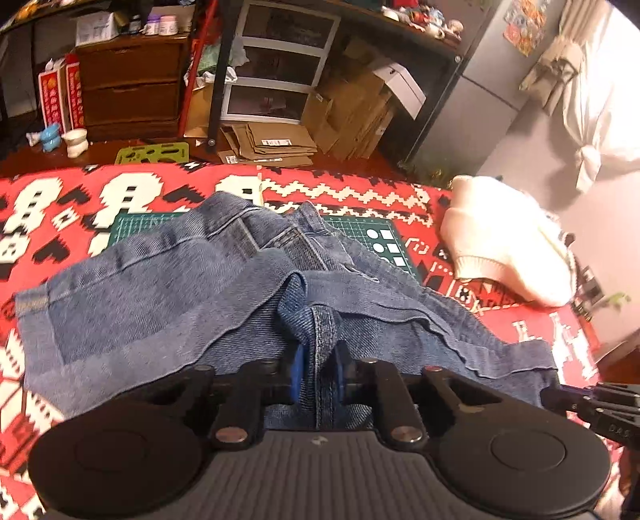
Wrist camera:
Seen from the camera, the green cutting mat @ (384, 240) lies at a depth of 32 cm.
Behind pixel (547, 447), at a greater camera distance, sits pixel (555, 142), by 102 cm.
Pixel (436, 72) lies at roughly 105 cm from the camera.
Pixel (287, 189) appears at a camera distance of 33 cm.
In this image, the depth of pixel (160, 141) is roughly 105 cm.
